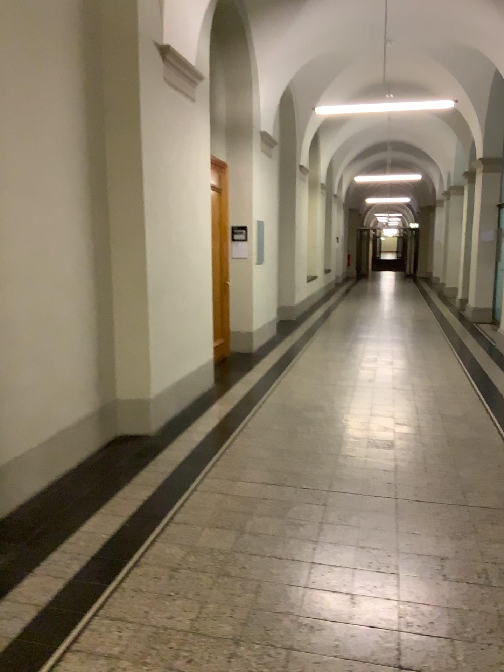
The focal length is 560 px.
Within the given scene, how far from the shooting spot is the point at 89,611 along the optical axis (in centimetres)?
231

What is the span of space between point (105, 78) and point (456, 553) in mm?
3768

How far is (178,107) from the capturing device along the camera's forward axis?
4.88 metres

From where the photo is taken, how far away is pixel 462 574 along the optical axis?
8.43 ft

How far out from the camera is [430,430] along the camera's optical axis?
14.6ft

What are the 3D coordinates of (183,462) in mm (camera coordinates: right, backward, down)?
(-466, -3895, 925)

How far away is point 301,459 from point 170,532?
1269mm

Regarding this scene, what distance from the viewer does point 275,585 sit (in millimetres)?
2500

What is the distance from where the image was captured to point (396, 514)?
123 inches

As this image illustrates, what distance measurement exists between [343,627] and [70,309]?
2556mm

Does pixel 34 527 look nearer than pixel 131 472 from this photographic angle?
Yes

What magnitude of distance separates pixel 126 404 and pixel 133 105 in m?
2.25

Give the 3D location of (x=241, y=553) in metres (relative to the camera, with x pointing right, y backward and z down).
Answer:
(-0.05, -2.75, 1.10)

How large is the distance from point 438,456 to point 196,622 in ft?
7.52

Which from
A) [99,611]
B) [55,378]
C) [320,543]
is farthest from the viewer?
[55,378]

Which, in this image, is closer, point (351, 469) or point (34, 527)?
point (34, 527)

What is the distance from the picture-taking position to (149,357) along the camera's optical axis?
177 inches

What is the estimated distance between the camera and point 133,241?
14.0 feet

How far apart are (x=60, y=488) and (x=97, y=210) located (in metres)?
1.95

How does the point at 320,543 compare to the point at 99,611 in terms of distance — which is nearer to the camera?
the point at 99,611

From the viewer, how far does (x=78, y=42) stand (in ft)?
12.2

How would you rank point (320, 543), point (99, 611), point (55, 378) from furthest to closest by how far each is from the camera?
point (55, 378) > point (320, 543) > point (99, 611)

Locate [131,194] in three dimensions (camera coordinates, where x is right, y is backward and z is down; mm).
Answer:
(-893, -4188, -1002)
